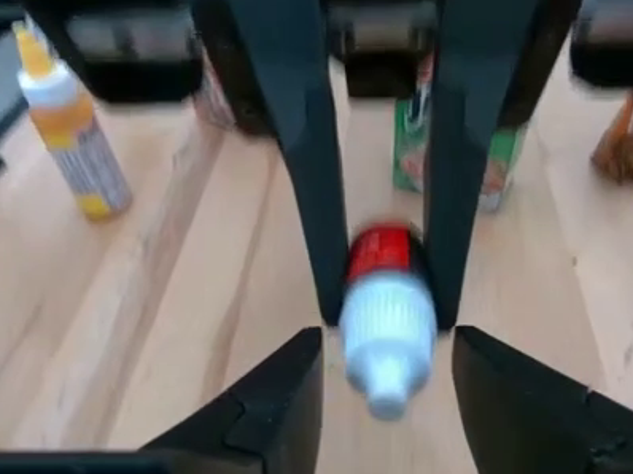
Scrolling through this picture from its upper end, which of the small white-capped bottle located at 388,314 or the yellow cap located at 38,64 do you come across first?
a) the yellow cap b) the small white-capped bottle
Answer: a
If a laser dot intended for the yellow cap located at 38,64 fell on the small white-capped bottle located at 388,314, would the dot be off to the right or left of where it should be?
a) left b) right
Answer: b
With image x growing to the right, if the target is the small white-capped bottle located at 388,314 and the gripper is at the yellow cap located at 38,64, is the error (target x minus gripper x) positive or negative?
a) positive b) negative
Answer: a
